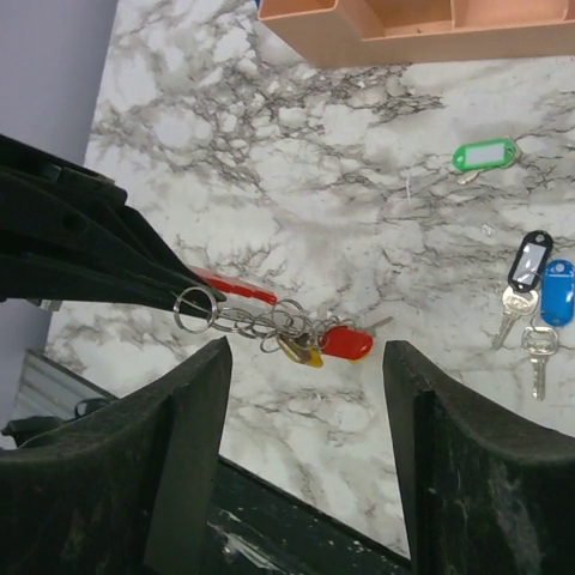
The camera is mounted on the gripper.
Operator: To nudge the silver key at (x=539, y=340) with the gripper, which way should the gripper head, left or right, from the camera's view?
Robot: Right
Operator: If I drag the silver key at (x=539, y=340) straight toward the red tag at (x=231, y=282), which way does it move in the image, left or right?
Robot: Left
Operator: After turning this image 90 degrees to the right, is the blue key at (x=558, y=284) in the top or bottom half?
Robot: Bottom
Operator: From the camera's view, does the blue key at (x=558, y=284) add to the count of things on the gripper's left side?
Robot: No
